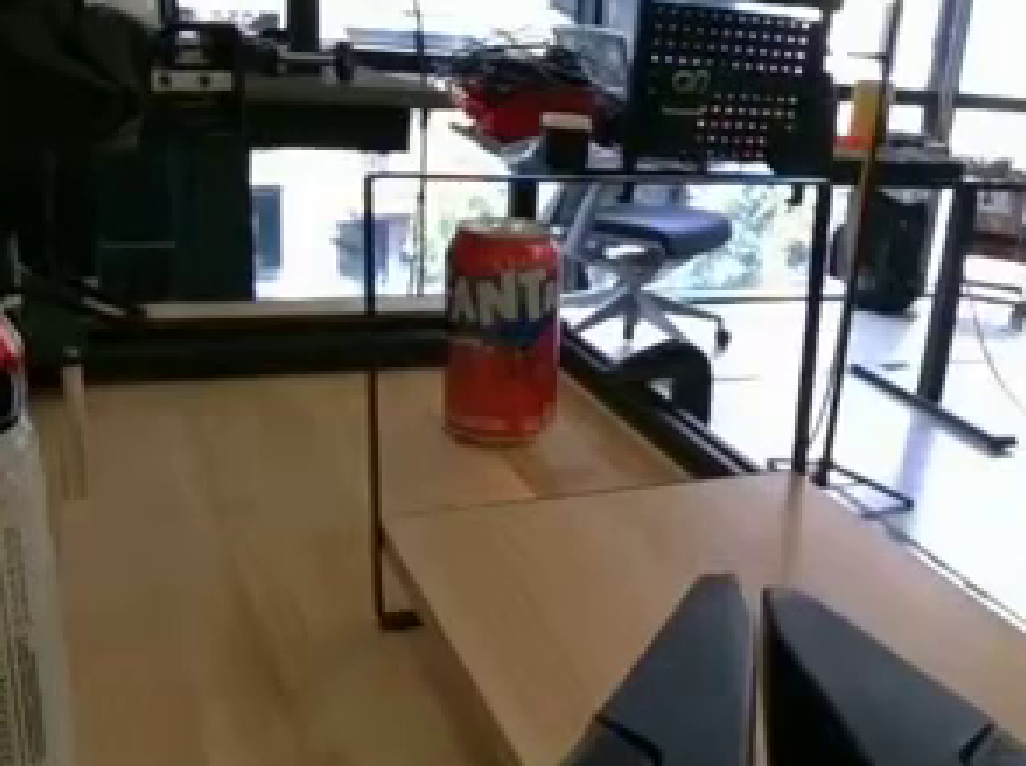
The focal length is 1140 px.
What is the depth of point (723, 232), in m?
3.756
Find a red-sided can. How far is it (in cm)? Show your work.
Position in the image: (498, 393)
Opposite edges: (502, 222), (502, 442)
Size in pixels = 442 - 222 = 220 px
Real size ≈ 12.4 cm
Distance = focal length · real size / size in pixels = 1140 · 12.4 / 220 = 64.3 cm
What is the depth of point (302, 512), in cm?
54.9
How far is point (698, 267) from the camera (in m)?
4.186
